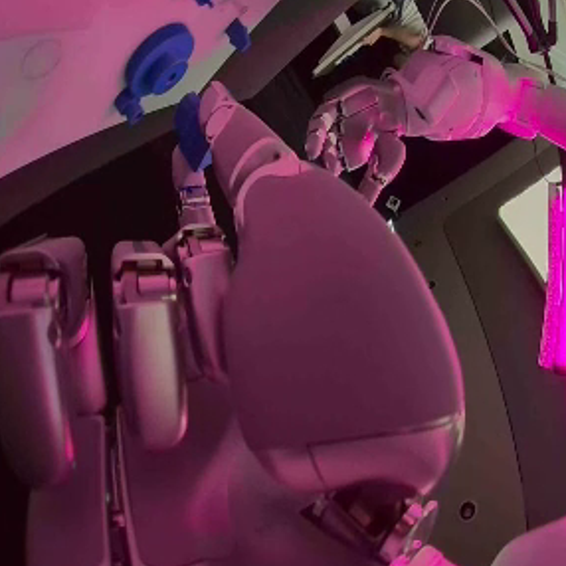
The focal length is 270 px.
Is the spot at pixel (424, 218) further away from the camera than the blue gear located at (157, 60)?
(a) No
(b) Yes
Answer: b
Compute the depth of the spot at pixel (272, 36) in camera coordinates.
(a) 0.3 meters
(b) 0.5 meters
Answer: a
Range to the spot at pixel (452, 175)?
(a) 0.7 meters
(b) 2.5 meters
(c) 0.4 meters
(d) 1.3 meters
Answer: b
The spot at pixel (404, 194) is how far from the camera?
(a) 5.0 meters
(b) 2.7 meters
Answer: b
